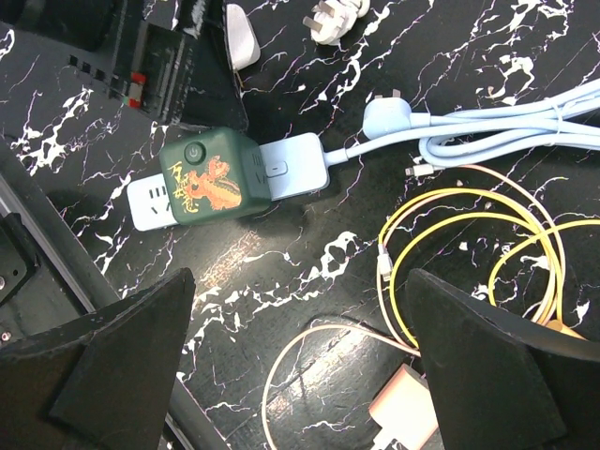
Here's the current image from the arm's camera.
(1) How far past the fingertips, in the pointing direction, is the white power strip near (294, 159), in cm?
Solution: Roughly 14.5 centimetres ahead of the tips.
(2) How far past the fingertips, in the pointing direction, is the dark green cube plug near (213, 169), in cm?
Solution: Roughly 10.2 centimetres ahead of the tips.
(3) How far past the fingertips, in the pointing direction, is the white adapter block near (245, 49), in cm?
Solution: Roughly 24.3 centimetres ahead of the tips.
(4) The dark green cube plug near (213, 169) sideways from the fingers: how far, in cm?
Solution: Around 5.7 centimetres to the left.
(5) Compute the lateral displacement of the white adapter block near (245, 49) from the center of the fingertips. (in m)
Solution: Looks like 0.048 metres to the left.
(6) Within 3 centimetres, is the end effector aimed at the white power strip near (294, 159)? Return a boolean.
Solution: false
